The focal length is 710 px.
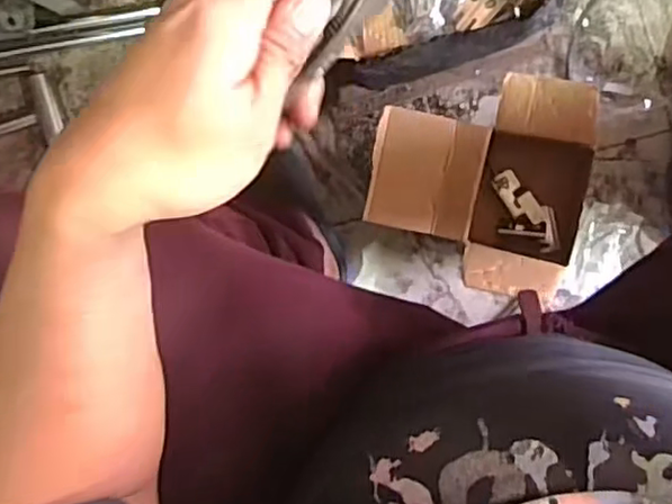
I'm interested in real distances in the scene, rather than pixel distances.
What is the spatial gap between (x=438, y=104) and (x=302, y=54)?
65.0cm

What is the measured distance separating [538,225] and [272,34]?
2.236 ft

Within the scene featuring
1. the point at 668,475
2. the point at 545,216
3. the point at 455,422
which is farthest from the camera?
the point at 545,216

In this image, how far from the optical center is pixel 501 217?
0.937 metres

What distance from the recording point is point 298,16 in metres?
0.315

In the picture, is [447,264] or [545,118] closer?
[545,118]

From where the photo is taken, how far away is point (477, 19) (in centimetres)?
79.2

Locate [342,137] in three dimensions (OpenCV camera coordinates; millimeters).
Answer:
(9, -155, 967)

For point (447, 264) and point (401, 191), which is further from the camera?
point (447, 264)

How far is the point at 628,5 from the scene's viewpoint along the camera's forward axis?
90.1 centimetres

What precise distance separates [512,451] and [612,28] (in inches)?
27.61

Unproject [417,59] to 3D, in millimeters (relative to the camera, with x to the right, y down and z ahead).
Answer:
(88, -209, 767)

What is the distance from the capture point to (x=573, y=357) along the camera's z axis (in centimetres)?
45.1

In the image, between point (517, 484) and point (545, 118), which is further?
point (545, 118)

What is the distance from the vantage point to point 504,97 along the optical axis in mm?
828

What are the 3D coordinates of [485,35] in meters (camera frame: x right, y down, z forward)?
(0.160, -0.231, 0.756)

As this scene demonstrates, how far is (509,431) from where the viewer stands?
396mm

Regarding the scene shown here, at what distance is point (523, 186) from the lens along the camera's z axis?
3.022ft

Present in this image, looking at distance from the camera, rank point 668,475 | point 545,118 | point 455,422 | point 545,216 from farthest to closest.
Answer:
point 545,216 > point 545,118 > point 455,422 > point 668,475

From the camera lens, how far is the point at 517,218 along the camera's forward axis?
93.1cm

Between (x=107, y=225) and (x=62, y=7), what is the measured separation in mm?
740

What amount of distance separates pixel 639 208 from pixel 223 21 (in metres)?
0.758

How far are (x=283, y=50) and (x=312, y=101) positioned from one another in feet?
0.188
